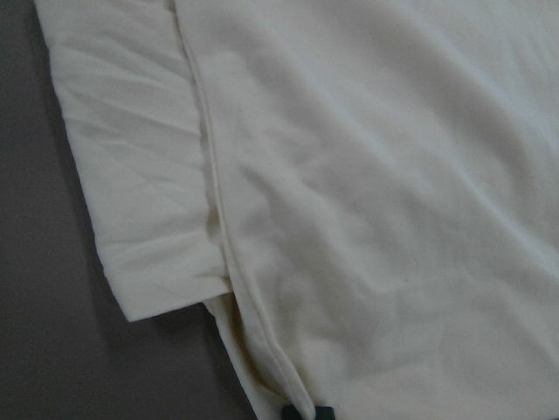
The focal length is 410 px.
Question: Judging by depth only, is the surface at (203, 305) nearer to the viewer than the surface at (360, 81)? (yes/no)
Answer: Yes.

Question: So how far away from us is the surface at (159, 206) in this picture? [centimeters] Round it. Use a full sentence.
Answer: The surface at (159, 206) appears at a camera distance of 16 cm.

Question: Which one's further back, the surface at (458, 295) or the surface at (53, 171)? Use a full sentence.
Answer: Of the surface at (458, 295) and the surface at (53, 171), the more remote from the camera is the surface at (458, 295).

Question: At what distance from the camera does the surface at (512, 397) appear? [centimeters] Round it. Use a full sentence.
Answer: The surface at (512, 397) appears at a camera distance of 19 cm.

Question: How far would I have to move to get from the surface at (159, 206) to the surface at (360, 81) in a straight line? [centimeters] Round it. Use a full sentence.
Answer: As the crow flies, the surface at (159, 206) to the surface at (360, 81) is 12 cm.

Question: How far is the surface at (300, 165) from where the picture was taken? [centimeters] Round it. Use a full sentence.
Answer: In camera coordinates, the surface at (300, 165) has a depth of 19 cm.

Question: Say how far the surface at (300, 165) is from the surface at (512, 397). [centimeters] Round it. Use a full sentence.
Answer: The distance of the surface at (300, 165) from the surface at (512, 397) is about 15 cm.

